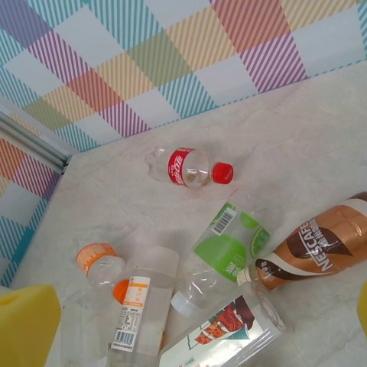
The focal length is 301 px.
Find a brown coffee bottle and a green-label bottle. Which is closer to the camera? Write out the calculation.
Brown coffee bottle: at (328, 237), depth: about 27.9 cm
Green-label bottle: at (221, 256), depth: about 33.6 cm
Depths: 27.9 < 33.6
Answer: brown coffee bottle
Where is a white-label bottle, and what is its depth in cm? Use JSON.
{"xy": [133, 310], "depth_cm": 35.7}
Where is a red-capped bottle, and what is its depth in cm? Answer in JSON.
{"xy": [189, 166], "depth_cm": 44.3}
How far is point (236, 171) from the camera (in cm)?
46.3
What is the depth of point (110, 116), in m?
0.671
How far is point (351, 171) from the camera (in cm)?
36.4
